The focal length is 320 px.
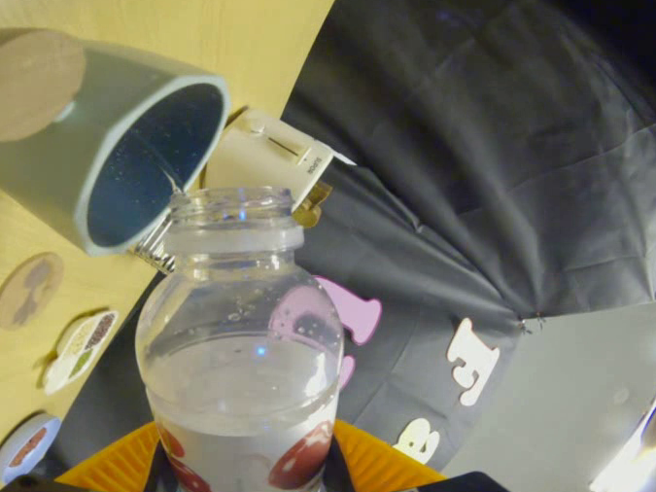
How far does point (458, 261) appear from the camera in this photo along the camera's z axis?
1163 millimetres

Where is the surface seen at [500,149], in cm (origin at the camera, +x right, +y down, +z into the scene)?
(52.6, -34.2, 80.3)

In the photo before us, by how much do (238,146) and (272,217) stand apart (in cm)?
37.6

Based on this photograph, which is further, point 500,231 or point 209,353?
point 500,231

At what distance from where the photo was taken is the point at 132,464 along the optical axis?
0.225 ft

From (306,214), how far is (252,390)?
49.6 centimetres

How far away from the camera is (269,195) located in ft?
0.294

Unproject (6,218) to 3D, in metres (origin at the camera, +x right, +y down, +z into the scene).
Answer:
(-0.195, -0.032, 0.123)

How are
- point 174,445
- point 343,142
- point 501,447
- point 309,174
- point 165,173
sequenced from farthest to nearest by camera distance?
point 501,447 → point 343,142 → point 309,174 → point 165,173 → point 174,445

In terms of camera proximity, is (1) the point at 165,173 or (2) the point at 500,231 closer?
(1) the point at 165,173

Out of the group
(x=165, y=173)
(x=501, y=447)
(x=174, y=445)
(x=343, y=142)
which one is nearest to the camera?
(x=174, y=445)

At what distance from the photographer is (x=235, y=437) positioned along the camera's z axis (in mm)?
71

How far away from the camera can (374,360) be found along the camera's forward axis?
906mm

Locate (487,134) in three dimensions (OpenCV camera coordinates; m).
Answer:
(0.477, -0.380, 0.787)

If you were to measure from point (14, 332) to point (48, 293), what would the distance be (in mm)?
59

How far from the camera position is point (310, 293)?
0.094 metres

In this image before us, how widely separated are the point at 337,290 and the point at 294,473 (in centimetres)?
83.8

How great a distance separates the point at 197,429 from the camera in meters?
0.071

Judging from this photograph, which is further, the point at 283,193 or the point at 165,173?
the point at 165,173

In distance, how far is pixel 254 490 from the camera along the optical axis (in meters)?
0.074

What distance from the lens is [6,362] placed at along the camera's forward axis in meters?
0.172

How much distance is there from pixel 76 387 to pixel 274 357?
675 millimetres
